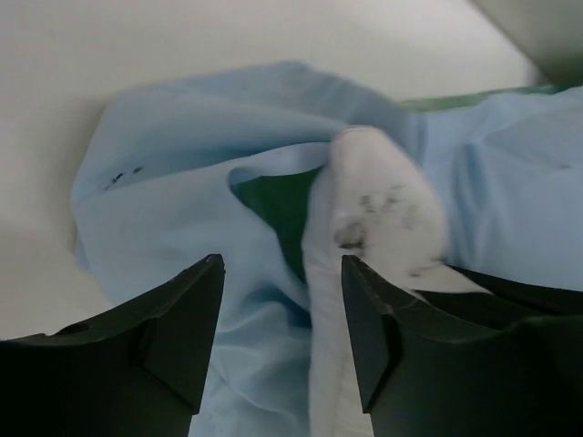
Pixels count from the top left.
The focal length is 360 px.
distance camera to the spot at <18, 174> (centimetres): 22
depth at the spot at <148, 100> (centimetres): 24
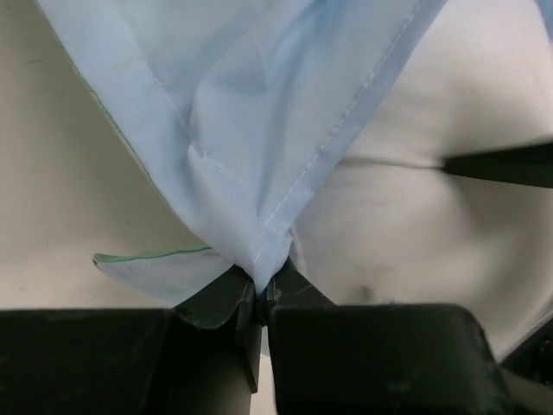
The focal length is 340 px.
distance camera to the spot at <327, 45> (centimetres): 13
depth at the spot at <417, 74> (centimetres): 15
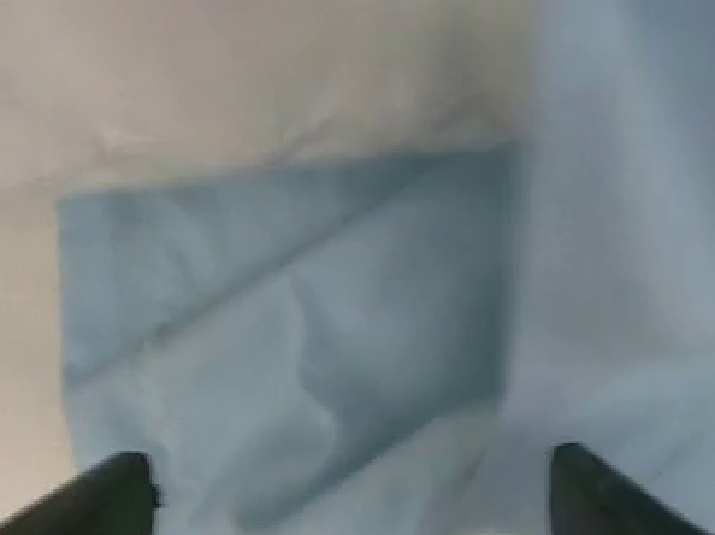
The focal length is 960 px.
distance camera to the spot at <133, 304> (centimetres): 30
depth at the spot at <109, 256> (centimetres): 31
